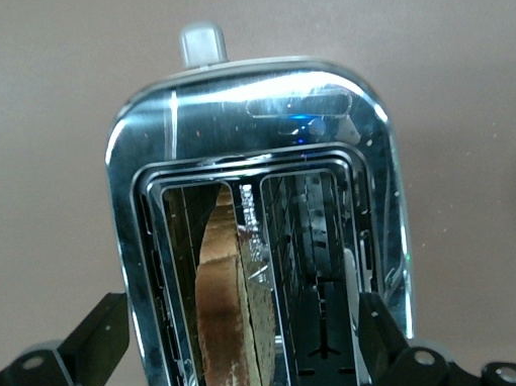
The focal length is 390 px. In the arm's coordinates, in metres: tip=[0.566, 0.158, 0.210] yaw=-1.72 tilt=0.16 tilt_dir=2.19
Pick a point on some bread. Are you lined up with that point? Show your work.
Bread: pixel (236, 365)
Spot straight below the gripper: (248, 287)
Offset right in the image ≈ -0.003 m
Offset up in the image ≈ -0.026 m
Image right, in the arm's axes = (cos(yaw), sin(yaw)) = (cos(-1.72), sin(-1.72)) = (-0.149, -0.989)
Image up, in the arm's axes = (-sin(yaw), cos(yaw)) = (0.989, -0.149)
Move = offset right × image right + offset up × image up = -0.003 × (-0.149, -0.989) + (-0.026) × (0.989, -0.149) = (-0.025, 0.007) m
New position = tip + move = (0.566, 0.158) + (-0.025, 0.007) = (0.541, 0.165) m
Distance to move = √((-0.025)² + 0.007²) = 0.026 m
Lined up (within 0.02 m)? 0.026 ≥ 0.02, so no
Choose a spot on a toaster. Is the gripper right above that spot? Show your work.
Toaster: pixel (291, 133)
Spot straight below the gripper: (248, 287)
Offset right in the image ≈ 0.017 m
Offset up in the image ≈ 0.065 m
Image right, in the arm's axes = (cos(yaw), sin(yaw)) = (cos(-1.72), sin(-1.72)) = (-0.149, -0.989)
Image up, in the arm's axes = (-sin(yaw), cos(yaw)) = (0.989, -0.149)
Move = offset right × image right + offset up × image up = 0.017 × (-0.149, -0.989) + 0.065 × (0.989, -0.149) = (0.062, -0.026) m
New position = tip + move = (0.566, 0.158) + (0.062, -0.026) = (0.628, 0.132) m
Distance to move = √(0.062² + (-0.026)²) = 0.067 m
Lined up (within 0.02 m)? 0.067 ≥ 0.02, so no
